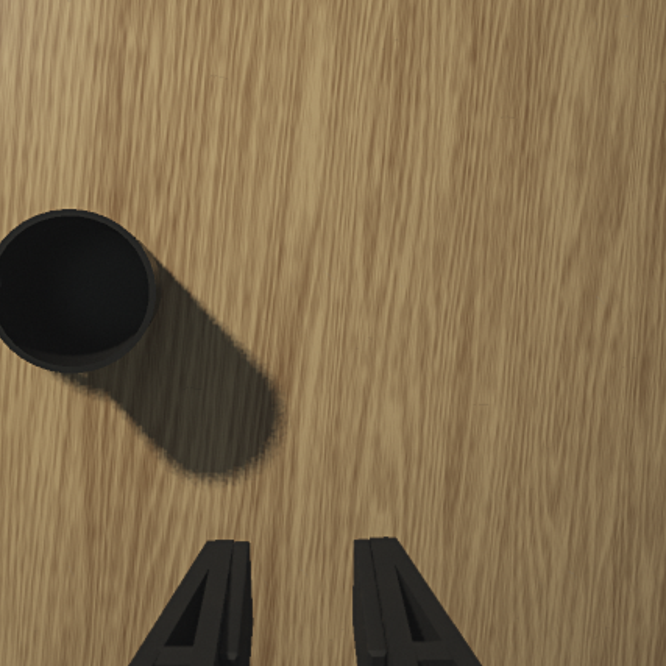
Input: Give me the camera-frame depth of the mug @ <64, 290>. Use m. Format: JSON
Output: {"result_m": 0.388}
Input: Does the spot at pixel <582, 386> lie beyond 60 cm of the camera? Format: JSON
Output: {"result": false}
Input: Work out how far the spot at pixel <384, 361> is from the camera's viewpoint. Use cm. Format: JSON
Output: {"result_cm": 43.7}
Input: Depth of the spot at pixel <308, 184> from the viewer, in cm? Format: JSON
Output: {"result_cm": 41.8}
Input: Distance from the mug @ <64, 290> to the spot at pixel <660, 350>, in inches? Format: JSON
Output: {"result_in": 15.2}
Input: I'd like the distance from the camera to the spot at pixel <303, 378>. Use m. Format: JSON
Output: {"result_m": 0.427}
